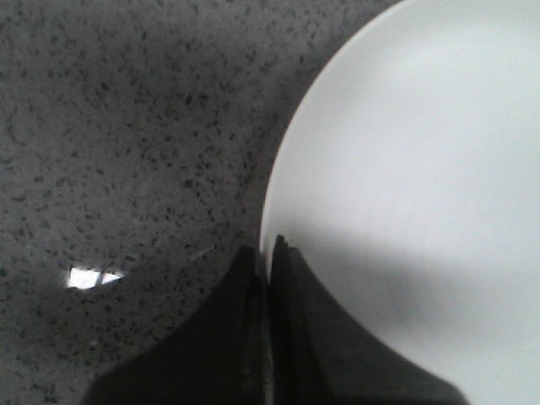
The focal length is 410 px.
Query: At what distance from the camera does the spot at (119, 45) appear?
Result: The distance between the lens and the spot at (119, 45) is 14.5 cm.
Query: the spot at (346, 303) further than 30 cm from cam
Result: No
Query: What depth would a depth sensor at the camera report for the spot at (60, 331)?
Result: In this image, the depth of the spot at (60, 331) is roughly 13.6 cm.
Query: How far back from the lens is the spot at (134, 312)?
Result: The spot at (134, 312) has a depth from the camera of 13.9 cm.
